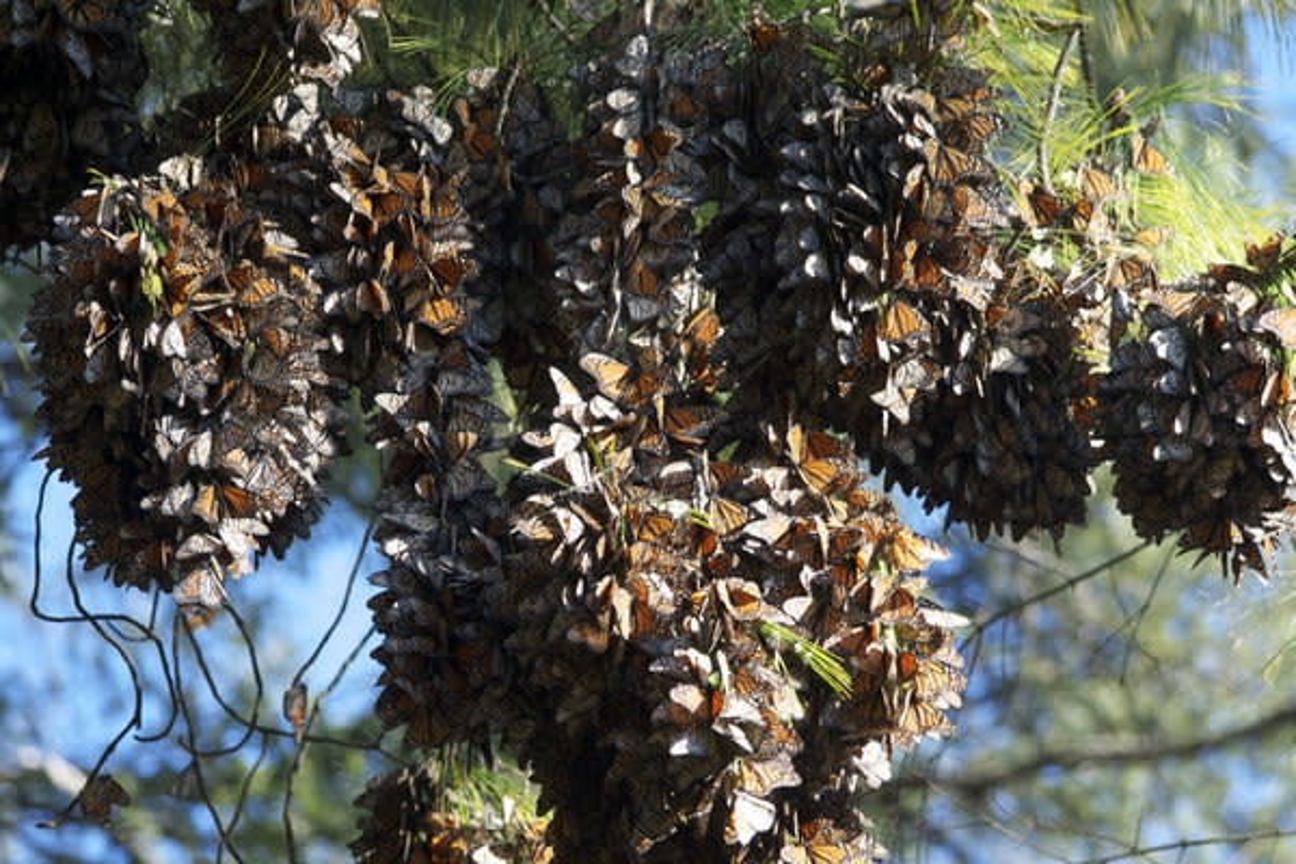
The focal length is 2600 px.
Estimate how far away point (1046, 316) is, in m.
2.535
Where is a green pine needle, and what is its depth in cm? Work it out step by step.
Pixel: (811, 657)
Opposite edges: (763, 621), (849, 687)
Size in the image = √((849 − 763)² + (687 − 621)²) = 108 px
True size ≈ 9.8 cm
Distance from the camera = focal length × true size / size in the image = 2600 × 9.8 / 108 = 235.9 cm
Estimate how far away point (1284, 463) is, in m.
2.427
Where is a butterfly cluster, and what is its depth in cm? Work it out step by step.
Pixel: (711, 631)
Opposite edges: (556, 372), (845, 847)
Size in the image = √((845 − 556)² + (847 − 372)²) = 556 px
True size ≈ 49.7 cm
Distance from the camera = focal length × true size / size in the image = 2600 × 49.7 / 556 = 232.4 cm
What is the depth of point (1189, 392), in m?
2.451
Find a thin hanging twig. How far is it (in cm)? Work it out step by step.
Pixel: (1055, 109)
Opposite edges: (1040, 182), (1074, 27)
Size in the image = √((1074 − 1040)² + (182 − 27)²) = 159 px
True size ≈ 17.0 cm
Distance from the camera = focal length × true size / size in the image = 2600 × 17.0 / 159 = 278.0 cm
